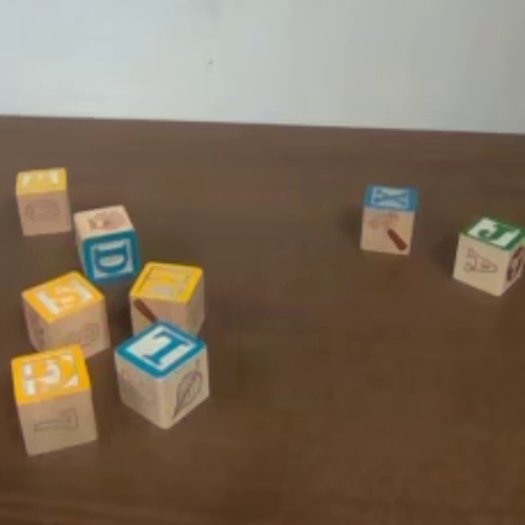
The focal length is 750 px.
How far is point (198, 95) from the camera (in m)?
0.624
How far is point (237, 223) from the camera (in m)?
0.492
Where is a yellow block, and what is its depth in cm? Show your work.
Position in the image: (51, 374)
Opposite edges: (14, 382), (85, 367)
Size in the image = √((85 - 14)² + (382 - 367)²) = 73 px
Physical size ≈ 3.0 cm
Distance from the camera = focal length × physical size / size in the image = 750 × 3.0 / 73 = 30.8 cm
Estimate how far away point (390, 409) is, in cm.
34.5
